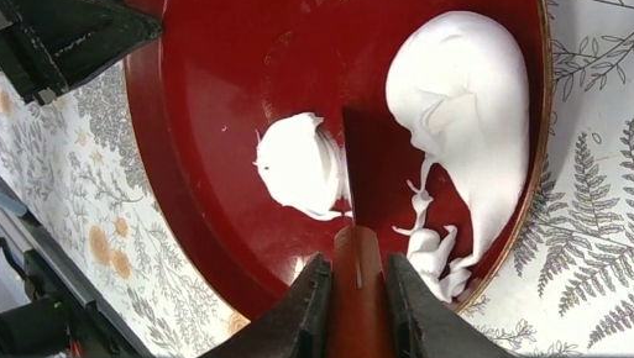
How far away does point (x=45, y=319) sit from the point where this was shot?
a. 0.365 metres
b. 0.584 metres
b
Tell me the distance from the camera to point (x=230, y=211).
a. 0.384 metres
b. 0.839 metres
c. 0.081 metres
d. 0.176 metres
a
In terms of distance from the camera, by what margin does point (x=184, y=228) exceed point (x=570, y=141)?
a. 0.110 metres
b. 0.174 metres
b
From point (x=230, y=211), how far is point (x=570, y=141)?
a. 0.498 metres
b. 0.240 metres
c. 1.036 metres
b
Check whether the distance from the camera to point (x=261, y=63) exceeds 0.2 metres.
a. Yes
b. No
a
How far off is point (x=145, y=24) from whoever took this picture?
a. 0.570 metres
b. 0.887 metres
c. 0.367 metres
c
How far apart, point to point, are point (x=261, y=63) and point (x=184, y=228)?
a. 0.068 metres
b. 0.136 metres
c. 0.034 metres
b
